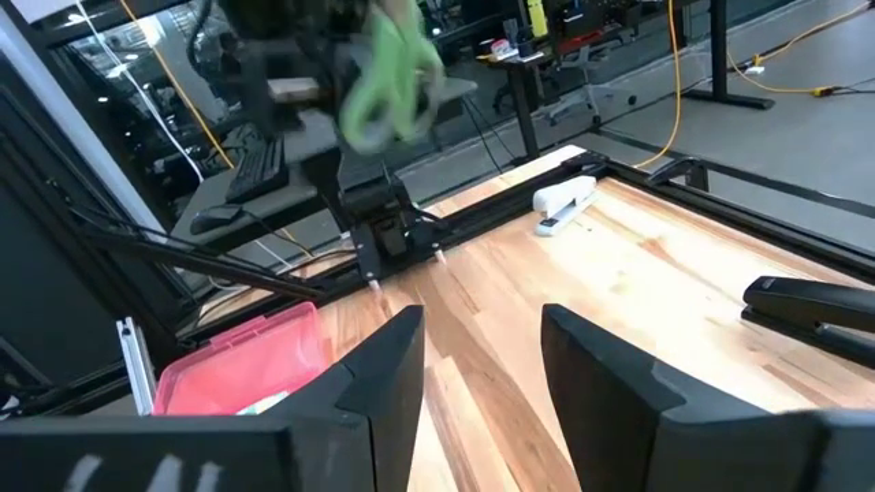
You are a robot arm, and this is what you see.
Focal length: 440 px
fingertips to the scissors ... 0.255 metres
